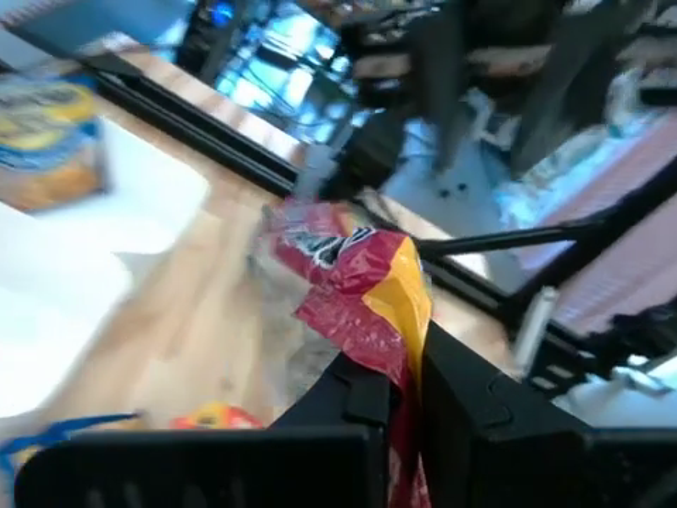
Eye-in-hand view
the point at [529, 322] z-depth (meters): 0.72
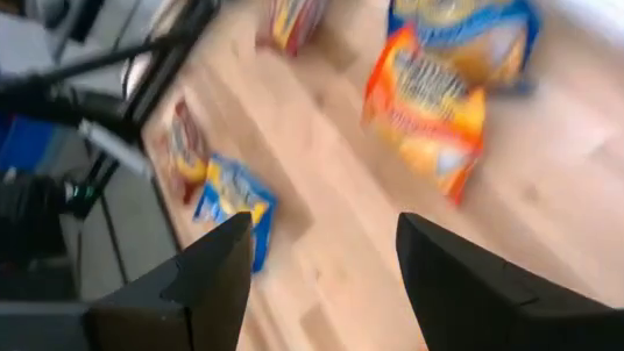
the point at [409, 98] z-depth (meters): 0.34
